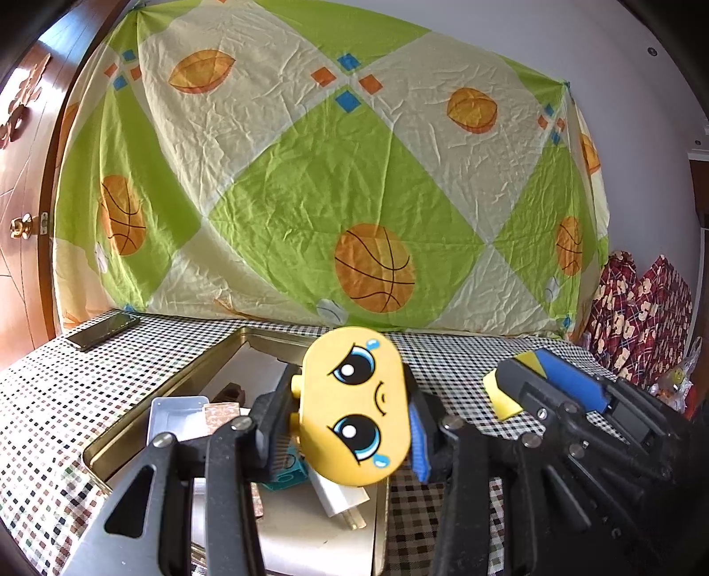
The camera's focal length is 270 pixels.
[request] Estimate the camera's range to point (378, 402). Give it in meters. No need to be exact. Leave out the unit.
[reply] 0.09
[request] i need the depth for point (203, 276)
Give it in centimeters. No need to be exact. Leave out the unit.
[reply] 45
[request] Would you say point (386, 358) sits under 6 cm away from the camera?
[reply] No.
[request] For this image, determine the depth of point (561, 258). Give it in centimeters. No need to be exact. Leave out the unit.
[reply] 53
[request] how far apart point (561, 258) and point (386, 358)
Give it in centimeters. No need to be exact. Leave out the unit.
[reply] 70
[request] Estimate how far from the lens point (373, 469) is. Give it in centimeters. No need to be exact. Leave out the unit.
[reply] 8
